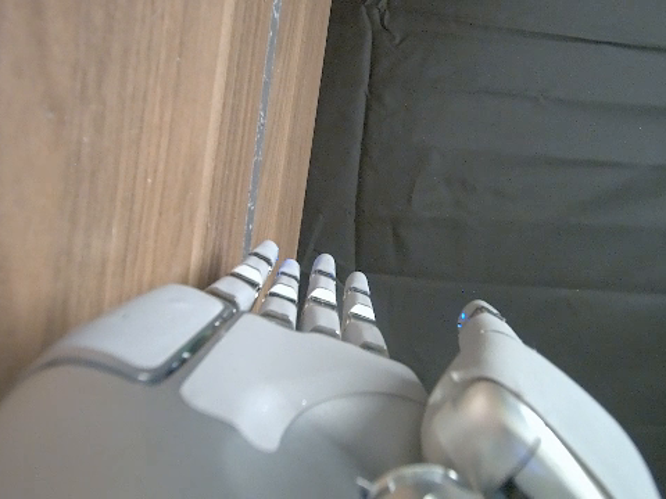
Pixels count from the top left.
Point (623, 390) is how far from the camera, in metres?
~0.471 metres.
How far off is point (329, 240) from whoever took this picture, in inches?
~19.5 inches.
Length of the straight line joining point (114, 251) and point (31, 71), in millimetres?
~53 millimetres.
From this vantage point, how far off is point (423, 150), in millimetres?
~485 millimetres.
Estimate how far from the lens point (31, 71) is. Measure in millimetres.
~81 millimetres.
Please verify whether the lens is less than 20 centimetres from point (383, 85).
No.
